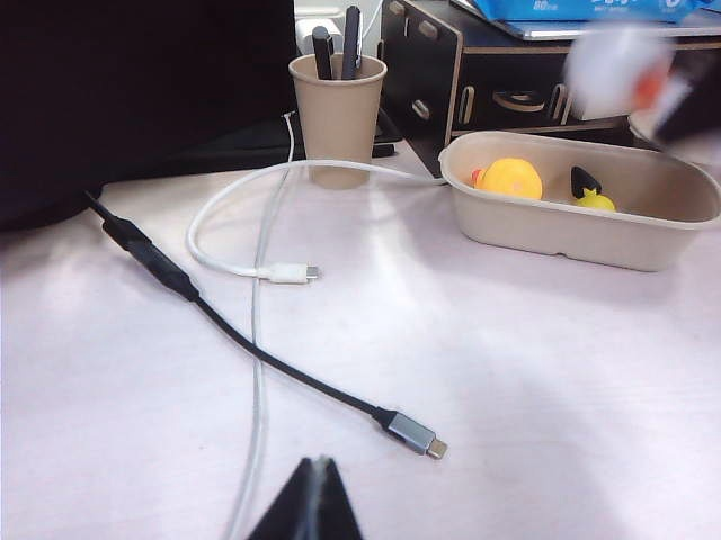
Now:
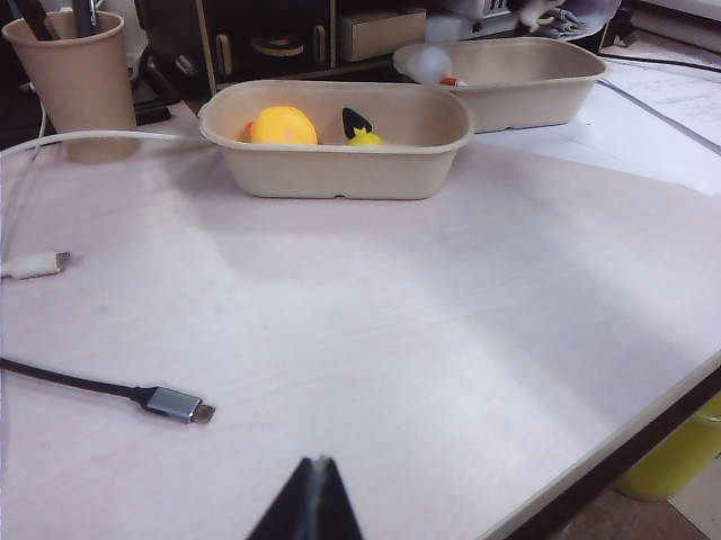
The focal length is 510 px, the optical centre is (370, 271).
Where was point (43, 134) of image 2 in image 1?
[293, 157]
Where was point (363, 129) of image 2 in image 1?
[593, 191]
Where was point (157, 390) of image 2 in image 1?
[396, 415]
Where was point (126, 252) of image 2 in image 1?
[360, 275]
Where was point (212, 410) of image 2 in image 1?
[445, 447]
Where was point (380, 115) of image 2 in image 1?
[612, 178]
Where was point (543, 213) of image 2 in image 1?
out of view
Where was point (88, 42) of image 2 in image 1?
[357, 84]
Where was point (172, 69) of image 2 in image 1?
[406, 110]
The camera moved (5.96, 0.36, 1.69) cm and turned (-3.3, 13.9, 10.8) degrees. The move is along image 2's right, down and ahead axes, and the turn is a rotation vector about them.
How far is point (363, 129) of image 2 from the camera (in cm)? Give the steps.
Same point in image 1: (593, 191)
Lens distortion: small
Corrected for the turn = (593, 191) rotated by (3.3, -13.9, -10.8) degrees = (440, 140)
Disparity in x = 440 - 363 = 77 px
Pixels from centre = 440 - 370 = 70 px
Depth = (focal length * move right - pixels from centre * move ahead) / disparity = (510 * 5.96 - 70 * 1.69) / 77 = (3039.6 - 118.3) / 77 = 2921.3 / 77 = 37.9 cm
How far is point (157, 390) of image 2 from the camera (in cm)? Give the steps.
Same point in image 1: (396, 415)
Lens distortion: small
Corrected for the turn = (396, 415) rotated by (3.3, -13.9, -10.8) degrees = (296, 389)
Disparity in x = 296 - 157 = 139 px
Pixels from centre = 296 - 370 = -74 px
Depth = (focal length * move right - pixels from centre * move ahead) / disparity = (510 * 5.96 - (-74) * 1.69) / 139 = (3039.6 - (-125.06)) / 139 = 3164.66 / 139 = 22.8 cm
